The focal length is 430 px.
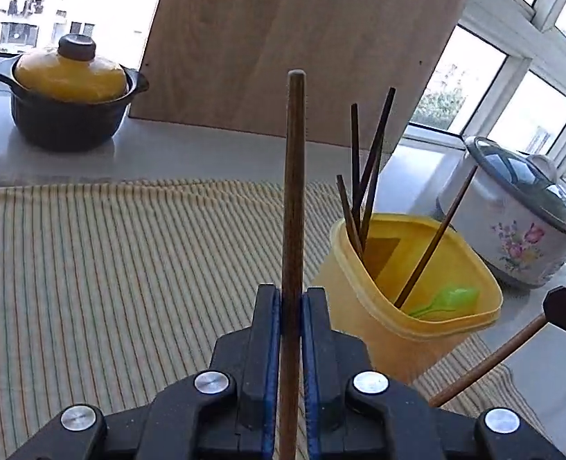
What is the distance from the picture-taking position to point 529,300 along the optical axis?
0.635 metres

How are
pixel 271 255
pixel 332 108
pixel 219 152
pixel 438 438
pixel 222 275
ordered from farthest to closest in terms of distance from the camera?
pixel 332 108, pixel 219 152, pixel 271 255, pixel 222 275, pixel 438 438

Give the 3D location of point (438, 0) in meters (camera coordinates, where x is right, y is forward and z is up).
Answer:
(0.283, 0.652, 0.409)

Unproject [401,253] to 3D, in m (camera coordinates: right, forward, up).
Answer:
(0.106, 0.374, -0.022)

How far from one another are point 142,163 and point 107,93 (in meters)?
0.100

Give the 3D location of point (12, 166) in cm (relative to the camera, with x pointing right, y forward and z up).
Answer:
(-29.5, 39.5, 6.3)

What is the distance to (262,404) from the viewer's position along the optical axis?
0.078m

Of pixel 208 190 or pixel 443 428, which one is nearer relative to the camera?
pixel 443 428

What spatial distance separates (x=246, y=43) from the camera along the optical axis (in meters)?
0.566

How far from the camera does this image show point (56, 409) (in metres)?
0.245

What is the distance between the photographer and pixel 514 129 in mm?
1267

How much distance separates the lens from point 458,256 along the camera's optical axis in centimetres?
35.6

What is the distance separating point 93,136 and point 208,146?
0.180 meters

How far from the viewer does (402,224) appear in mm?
349

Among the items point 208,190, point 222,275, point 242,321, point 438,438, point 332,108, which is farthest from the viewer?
point 332,108

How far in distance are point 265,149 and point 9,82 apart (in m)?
0.392

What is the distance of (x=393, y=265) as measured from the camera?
38.0 cm

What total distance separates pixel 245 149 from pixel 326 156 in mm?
162

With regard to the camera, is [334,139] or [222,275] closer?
[222,275]

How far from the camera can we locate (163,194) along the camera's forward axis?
460 millimetres

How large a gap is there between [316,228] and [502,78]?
2.742 feet

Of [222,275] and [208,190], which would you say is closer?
[222,275]
